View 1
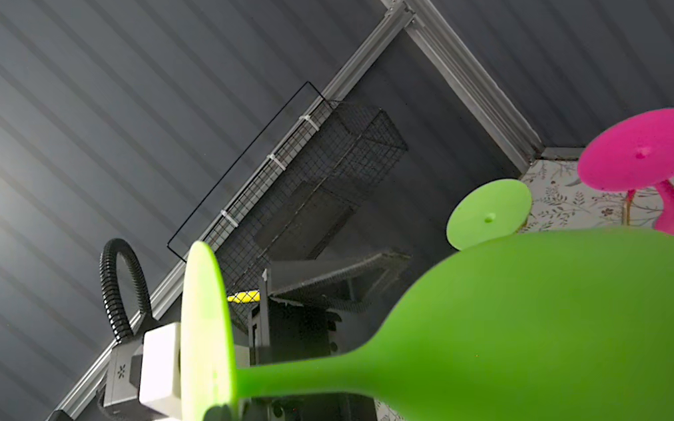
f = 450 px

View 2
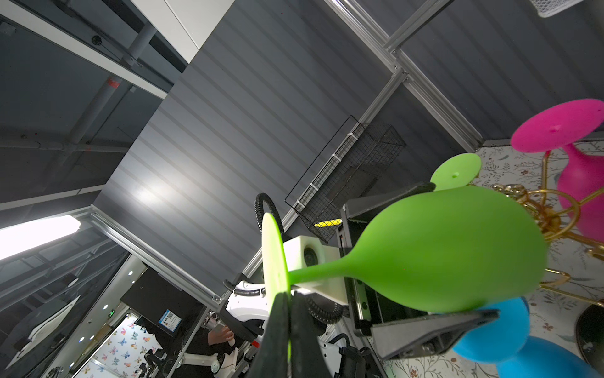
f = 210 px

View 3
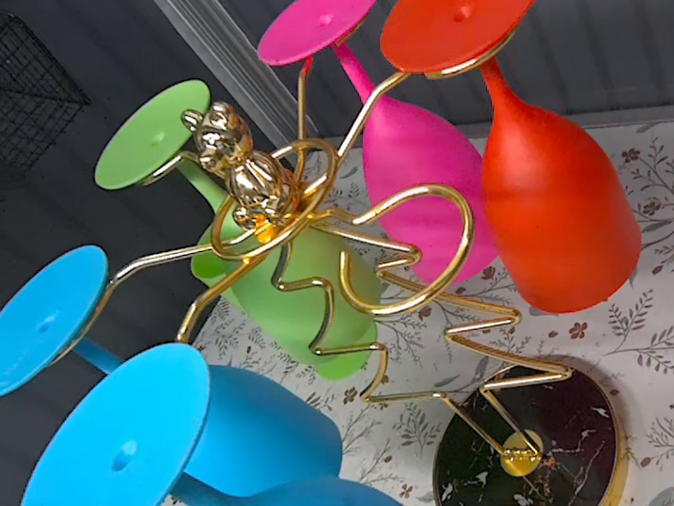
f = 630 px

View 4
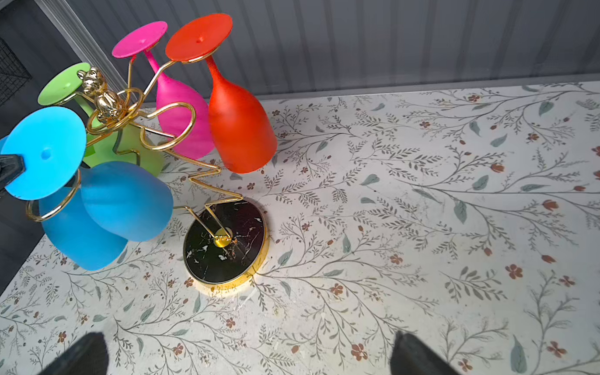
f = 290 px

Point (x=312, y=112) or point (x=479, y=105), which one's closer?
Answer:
Point (x=479, y=105)
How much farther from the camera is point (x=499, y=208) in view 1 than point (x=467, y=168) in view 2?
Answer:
107 mm
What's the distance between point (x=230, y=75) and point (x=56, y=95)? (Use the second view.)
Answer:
2343 mm
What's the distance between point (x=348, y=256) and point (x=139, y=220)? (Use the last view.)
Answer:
295 mm
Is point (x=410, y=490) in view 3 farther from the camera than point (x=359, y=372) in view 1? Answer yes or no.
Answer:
Yes
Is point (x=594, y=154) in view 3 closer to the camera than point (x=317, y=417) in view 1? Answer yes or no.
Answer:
No
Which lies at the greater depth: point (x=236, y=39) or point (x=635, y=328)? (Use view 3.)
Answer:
Point (x=236, y=39)
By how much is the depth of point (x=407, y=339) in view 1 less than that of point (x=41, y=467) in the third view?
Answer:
126 mm
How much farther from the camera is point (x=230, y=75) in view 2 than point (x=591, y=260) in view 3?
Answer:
372 mm
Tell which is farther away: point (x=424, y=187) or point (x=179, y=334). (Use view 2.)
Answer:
Point (x=179, y=334)
